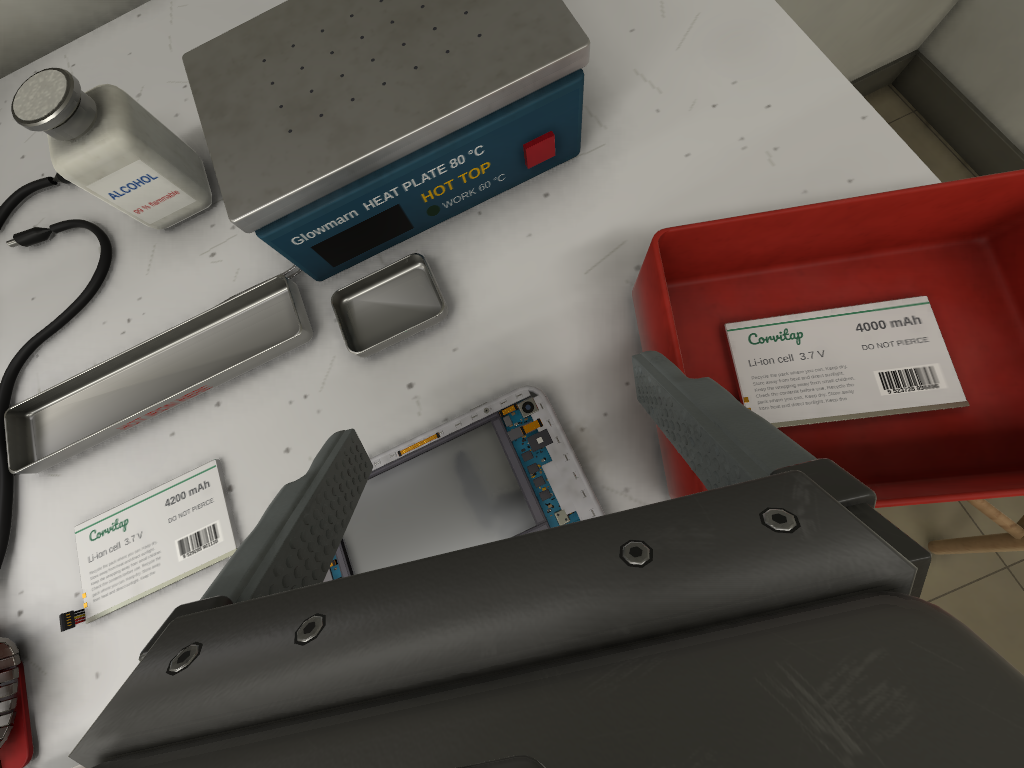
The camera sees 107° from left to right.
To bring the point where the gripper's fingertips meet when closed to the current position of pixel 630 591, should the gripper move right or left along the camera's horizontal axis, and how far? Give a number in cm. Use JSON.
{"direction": "right", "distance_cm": 2.2}

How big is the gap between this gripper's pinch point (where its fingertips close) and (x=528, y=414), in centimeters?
7.6

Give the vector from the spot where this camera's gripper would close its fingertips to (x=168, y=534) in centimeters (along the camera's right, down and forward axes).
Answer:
(-21.4, 8.5, 9.3)

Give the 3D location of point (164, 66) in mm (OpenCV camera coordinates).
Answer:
(-314, -287, 344)

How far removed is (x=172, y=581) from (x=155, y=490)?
60 mm

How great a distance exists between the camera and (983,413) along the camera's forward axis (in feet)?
0.655

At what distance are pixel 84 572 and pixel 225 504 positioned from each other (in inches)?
4.07

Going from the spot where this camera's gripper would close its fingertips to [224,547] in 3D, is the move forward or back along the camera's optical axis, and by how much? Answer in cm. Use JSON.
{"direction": "forward", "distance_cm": 8.6}

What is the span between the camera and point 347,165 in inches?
8.20

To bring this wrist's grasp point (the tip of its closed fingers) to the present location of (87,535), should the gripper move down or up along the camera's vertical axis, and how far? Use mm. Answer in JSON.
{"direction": "down", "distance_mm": 88}

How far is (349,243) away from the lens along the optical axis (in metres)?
0.252

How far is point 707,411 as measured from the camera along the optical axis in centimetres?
10.1

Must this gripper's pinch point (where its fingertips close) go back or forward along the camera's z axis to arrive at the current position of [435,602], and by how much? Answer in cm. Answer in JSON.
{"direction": "back", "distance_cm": 9.5}

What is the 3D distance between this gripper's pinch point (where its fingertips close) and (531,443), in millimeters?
76

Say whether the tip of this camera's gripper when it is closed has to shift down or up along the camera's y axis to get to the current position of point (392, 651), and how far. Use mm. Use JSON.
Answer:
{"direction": "down", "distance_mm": 25}

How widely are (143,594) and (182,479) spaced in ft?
0.233

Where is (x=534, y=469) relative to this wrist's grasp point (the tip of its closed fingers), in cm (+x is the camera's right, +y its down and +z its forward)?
(1.9, 3.8, 6.8)

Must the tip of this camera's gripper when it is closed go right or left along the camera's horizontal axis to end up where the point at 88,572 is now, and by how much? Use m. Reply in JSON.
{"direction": "left", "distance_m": 0.267}

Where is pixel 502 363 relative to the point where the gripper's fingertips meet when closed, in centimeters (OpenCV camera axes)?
(0.0, -2.5, 9.1)

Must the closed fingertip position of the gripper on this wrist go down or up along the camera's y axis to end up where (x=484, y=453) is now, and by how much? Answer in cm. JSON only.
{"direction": "down", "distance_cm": 3.0}
